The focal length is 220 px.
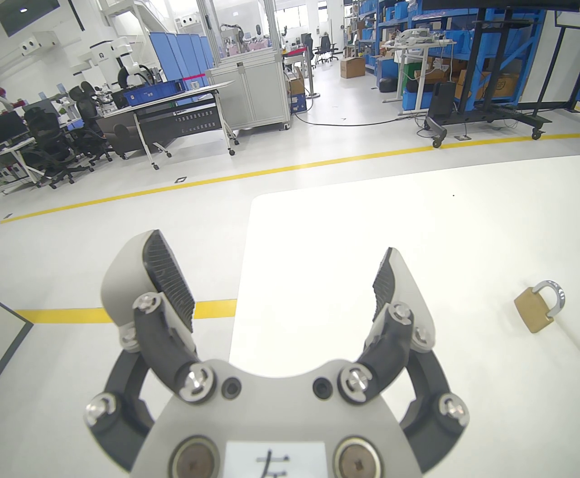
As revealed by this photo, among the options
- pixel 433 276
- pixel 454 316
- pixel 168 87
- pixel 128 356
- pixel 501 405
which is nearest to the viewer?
pixel 128 356

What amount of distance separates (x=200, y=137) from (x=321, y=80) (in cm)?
334.8

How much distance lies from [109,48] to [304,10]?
15.377ft

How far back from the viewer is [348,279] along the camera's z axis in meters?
0.33

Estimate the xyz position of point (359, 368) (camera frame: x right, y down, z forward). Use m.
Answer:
(0.023, 0.038, 0.062)

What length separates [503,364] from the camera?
0.22 metres

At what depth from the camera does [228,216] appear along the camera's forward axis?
170.3 cm

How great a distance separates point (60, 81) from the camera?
327.4 centimetres

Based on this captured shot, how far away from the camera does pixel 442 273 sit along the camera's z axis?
306 millimetres

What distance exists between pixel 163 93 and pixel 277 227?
280.9 centimetres

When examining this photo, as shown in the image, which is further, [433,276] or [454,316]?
[433,276]

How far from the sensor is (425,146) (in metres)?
2.01

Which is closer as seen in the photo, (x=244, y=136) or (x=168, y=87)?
(x=168, y=87)

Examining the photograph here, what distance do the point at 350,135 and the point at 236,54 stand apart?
174.1cm

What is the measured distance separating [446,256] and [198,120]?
3039 mm

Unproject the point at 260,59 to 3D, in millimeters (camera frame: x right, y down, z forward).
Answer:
(-256, -2145, 2492)

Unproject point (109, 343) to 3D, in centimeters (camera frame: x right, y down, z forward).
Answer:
(-88.2, 53.6, 105.7)

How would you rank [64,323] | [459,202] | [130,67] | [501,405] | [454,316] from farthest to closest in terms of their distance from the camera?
[130,67]
[64,323]
[459,202]
[454,316]
[501,405]

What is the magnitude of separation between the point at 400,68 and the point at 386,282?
4.17 metres

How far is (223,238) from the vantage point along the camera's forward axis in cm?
152.9

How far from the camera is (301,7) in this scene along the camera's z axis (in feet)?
16.10

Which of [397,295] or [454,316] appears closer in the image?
[397,295]

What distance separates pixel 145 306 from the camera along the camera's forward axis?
3.15 inches
